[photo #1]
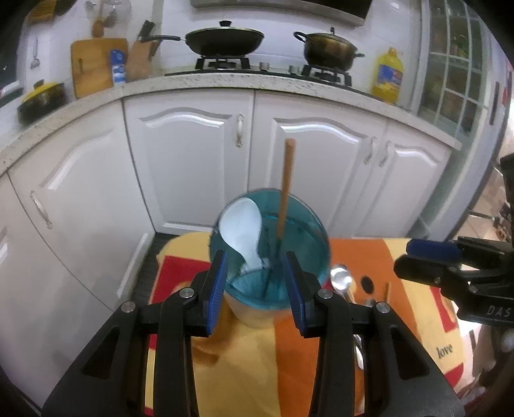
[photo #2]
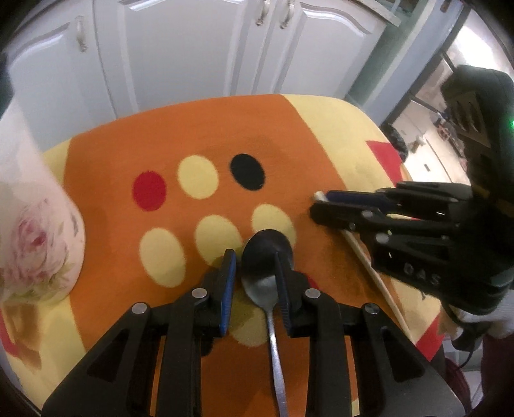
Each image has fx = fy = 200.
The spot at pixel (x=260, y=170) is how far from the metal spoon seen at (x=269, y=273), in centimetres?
8.6 cm
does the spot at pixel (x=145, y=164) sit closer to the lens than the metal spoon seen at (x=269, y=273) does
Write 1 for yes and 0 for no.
0
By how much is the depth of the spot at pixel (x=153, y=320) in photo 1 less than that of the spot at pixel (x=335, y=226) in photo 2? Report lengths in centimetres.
6.7 cm
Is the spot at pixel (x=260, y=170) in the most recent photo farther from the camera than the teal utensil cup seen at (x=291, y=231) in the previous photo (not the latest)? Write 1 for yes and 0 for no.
0
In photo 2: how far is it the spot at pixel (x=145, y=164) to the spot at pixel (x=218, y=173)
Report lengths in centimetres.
6.2 cm
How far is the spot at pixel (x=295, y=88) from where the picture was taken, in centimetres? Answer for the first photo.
46.0 cm
